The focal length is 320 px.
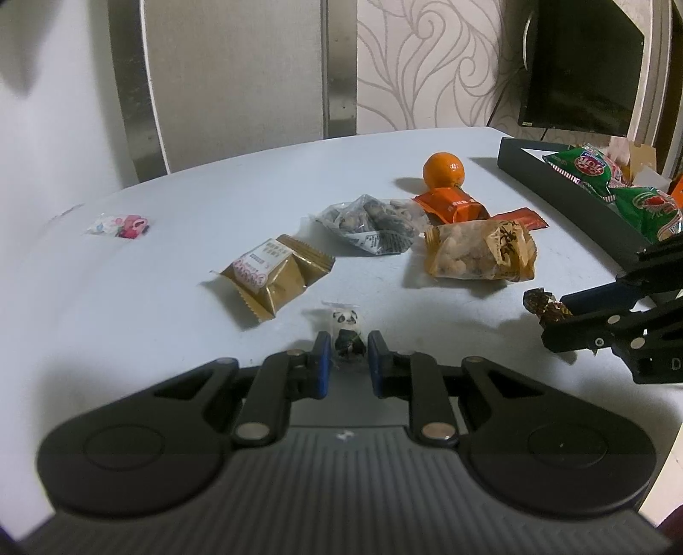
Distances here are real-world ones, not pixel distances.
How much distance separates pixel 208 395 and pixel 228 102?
48.0 centimetres

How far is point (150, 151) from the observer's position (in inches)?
16.11

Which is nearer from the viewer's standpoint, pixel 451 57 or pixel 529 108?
pixel 451 57

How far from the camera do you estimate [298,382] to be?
0.331 ft

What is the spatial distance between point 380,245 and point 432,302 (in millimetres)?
59

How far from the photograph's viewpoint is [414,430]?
2.39 inches

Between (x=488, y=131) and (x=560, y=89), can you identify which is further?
(x=560, y=89)

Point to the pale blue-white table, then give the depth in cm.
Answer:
(191, 299), 20.1 cm

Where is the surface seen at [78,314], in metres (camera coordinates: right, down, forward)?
(-0.211, 0.040, 0.182)

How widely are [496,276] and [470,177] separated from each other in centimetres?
20.5

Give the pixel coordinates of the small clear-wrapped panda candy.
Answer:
(346, 327)

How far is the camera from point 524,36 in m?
0.51

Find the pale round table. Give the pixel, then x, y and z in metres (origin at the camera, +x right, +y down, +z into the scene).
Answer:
[213,205], at (-0.137, -0.060, 0.303)

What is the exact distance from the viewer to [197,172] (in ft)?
1.23

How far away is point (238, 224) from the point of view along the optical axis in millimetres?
274

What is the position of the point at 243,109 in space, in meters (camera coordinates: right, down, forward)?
(-0.164, -0.245, 0.446)

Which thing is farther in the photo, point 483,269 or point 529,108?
point 529,108

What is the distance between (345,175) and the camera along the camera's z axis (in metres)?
0.35

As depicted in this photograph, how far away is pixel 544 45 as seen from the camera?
522 millimetres

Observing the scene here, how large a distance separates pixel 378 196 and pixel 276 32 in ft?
1.08
